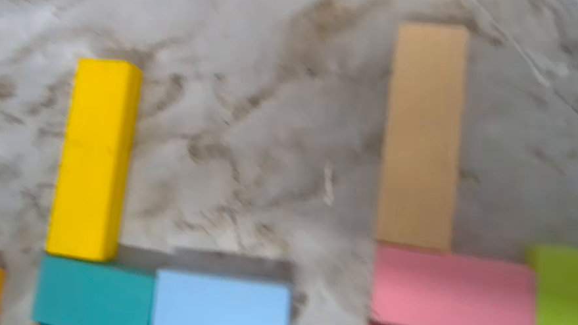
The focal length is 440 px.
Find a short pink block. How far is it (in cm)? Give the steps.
Location: (467, 298)
Edges: (373, 286), (535, 308)
Size in the image = sqrt((535 - 373)^2 + (308 - 286)^2) = 163 px
True size ≈ 6.0 cm
Distance = focal length * true size / size in the image = 440 * 6.0 / 163 = 16.2 cm
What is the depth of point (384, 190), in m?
0.186
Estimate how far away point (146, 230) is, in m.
0.218
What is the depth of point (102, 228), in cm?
20.7
